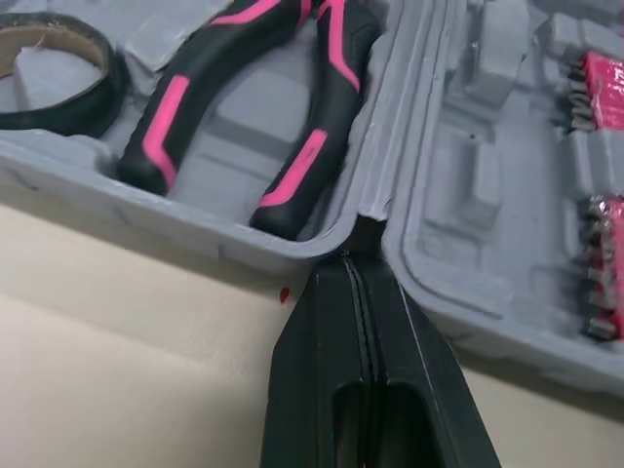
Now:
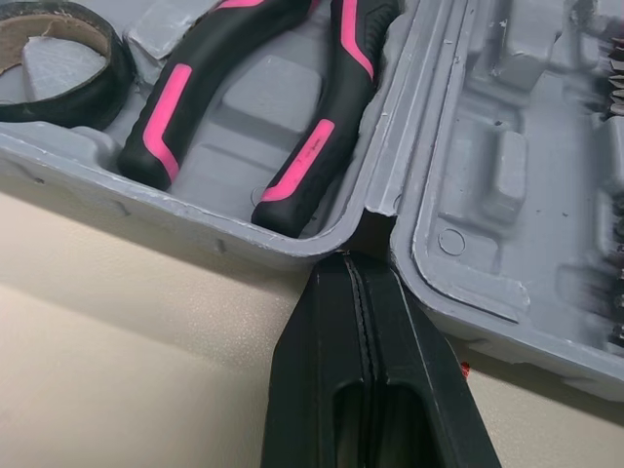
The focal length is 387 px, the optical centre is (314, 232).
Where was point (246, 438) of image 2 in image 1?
out of view
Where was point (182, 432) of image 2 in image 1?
out of view
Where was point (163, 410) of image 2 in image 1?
out of view
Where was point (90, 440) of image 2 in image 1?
out of view
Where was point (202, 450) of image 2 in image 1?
out of view
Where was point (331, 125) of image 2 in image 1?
moved
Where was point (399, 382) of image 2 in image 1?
on the gripper
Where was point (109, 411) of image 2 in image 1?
out of view
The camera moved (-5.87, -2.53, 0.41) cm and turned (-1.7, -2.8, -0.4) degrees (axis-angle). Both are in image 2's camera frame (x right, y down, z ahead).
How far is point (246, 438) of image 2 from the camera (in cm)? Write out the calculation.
Match in image 1: out of view, so can't triangulate
Estimated depth: about 8.3 cm
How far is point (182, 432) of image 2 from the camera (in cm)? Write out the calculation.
Match in image 1: out of view, so can't triangulate
Estimated depth: about 8.1 cm
